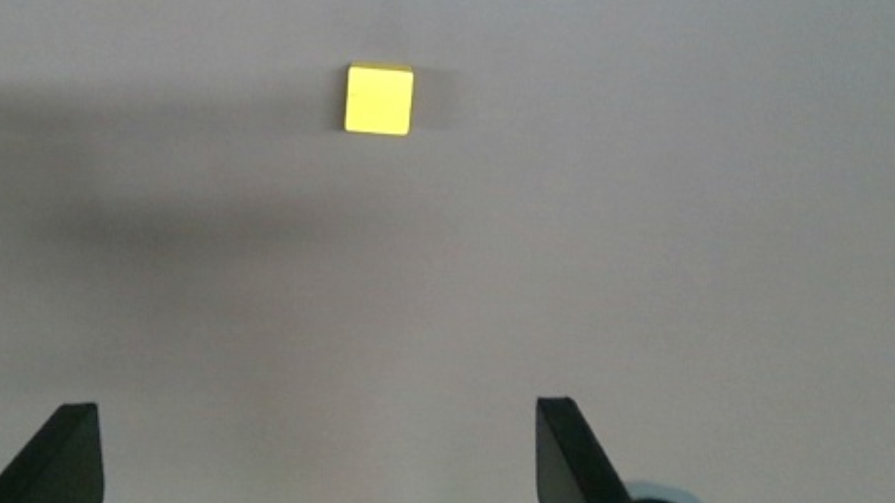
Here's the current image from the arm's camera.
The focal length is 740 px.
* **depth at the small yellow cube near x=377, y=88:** 0.56 m
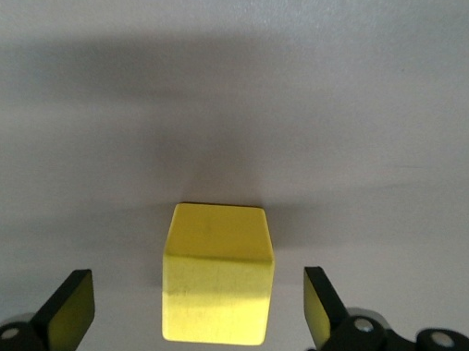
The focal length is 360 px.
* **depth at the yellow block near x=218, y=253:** 0.15 m
